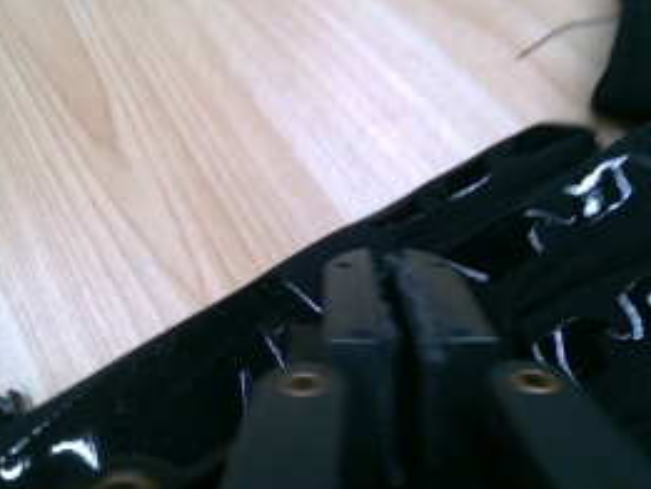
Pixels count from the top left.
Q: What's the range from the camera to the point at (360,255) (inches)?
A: I'd estimate 3.8 inches.
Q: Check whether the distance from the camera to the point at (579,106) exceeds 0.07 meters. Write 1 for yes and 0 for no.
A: 1
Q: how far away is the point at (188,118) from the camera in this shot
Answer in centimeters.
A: About 14.8 centimeters from the camera.
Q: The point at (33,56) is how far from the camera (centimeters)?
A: The camera is 16.3 centimeters from the point at (33,56).
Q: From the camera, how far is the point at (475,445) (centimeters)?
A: About 7.0 centimeters from the camera.
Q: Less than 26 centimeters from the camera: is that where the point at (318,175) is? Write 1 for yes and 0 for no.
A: 1
